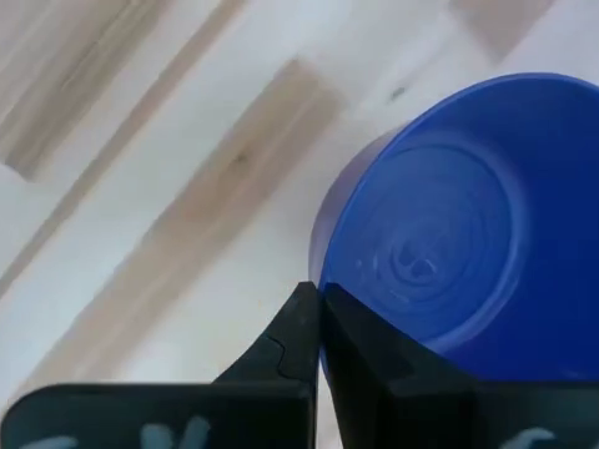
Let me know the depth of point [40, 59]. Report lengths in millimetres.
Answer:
182 millimetres
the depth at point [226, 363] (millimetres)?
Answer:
234 millimetres
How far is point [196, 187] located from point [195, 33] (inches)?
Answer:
2.9 inches
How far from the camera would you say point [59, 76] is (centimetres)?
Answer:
18.5 centimetres
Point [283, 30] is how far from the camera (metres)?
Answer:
0.200 metres
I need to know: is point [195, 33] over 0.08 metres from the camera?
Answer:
yep
